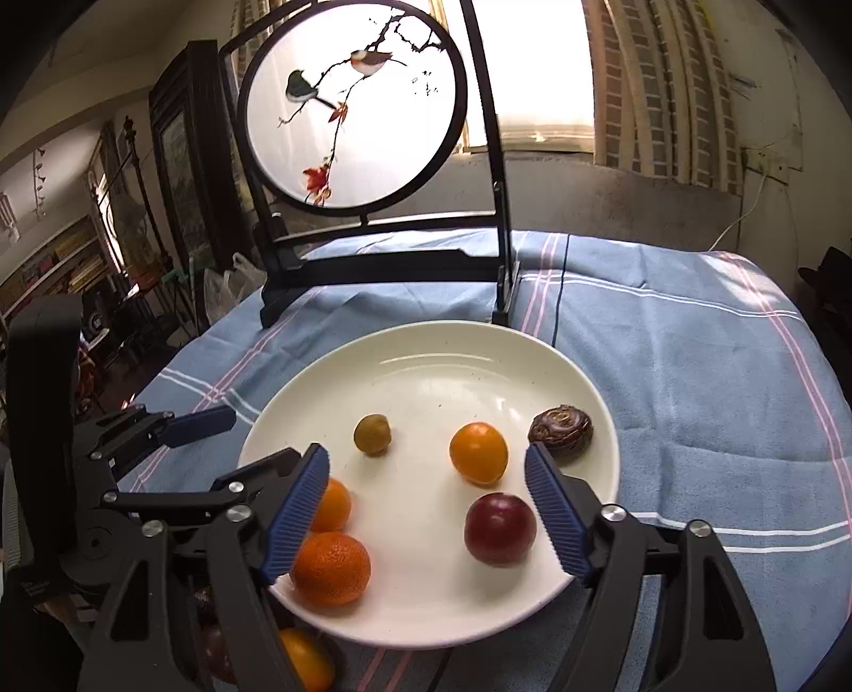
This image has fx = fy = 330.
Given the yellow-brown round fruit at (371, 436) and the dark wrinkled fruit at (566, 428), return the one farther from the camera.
the yellow-brown round fruit
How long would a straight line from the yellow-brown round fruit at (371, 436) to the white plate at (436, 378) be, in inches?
3.4 inches
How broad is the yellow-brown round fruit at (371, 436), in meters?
0.026 meters
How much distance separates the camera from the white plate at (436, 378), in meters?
0.280 meters
